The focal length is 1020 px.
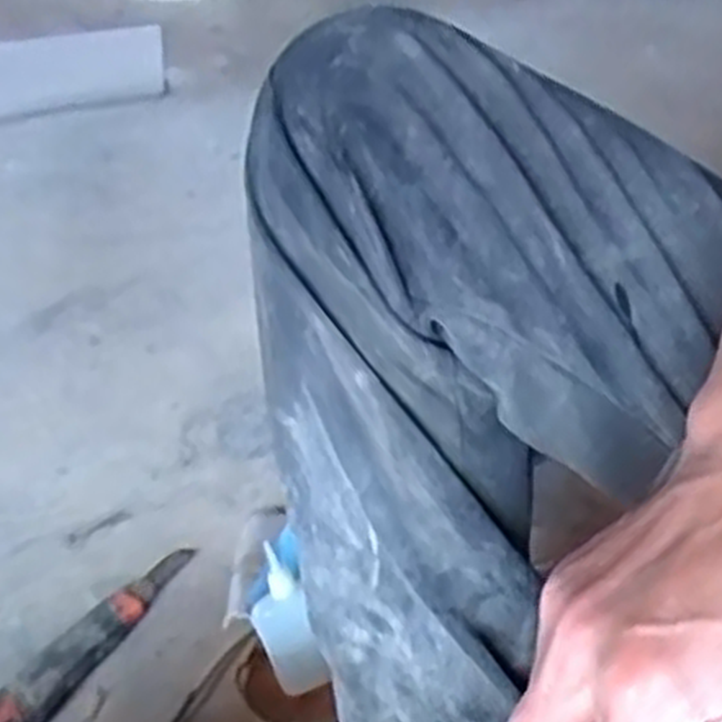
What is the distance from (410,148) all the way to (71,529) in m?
0.545

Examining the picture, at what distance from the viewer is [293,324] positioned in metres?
0.471

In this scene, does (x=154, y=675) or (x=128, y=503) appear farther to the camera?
(x=128, y=503)

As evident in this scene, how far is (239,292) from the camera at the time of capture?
1.036 m

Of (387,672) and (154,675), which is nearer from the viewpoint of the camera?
(387,672)

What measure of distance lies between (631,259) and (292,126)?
0.149m

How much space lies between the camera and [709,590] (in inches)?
10.76

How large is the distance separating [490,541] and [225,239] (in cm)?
68.2

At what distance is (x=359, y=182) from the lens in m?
0.414

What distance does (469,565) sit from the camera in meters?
0.472

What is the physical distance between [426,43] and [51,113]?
3.335ft

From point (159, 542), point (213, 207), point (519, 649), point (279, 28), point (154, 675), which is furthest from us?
point (279, 28)

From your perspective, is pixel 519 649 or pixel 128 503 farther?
pixel 128 503

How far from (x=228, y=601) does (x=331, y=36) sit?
1.451 feet

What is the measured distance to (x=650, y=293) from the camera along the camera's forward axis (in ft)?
1.304

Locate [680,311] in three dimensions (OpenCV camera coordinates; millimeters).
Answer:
(127, -20, 396)

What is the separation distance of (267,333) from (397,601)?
146 millimetres

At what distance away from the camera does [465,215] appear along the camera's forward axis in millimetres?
412

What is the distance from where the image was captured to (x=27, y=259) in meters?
1.107

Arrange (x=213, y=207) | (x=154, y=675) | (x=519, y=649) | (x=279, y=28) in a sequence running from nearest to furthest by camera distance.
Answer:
1. (x=519, y=649)
2. (x=154, y=675)
3. (x=213, y=207)
4. (x=279, y=28)

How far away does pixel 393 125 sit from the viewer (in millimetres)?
409

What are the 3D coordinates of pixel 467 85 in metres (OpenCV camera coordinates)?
(0.043, -0.110, 0.414)

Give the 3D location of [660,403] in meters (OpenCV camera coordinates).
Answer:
(0.117, 0.016, 0.387)
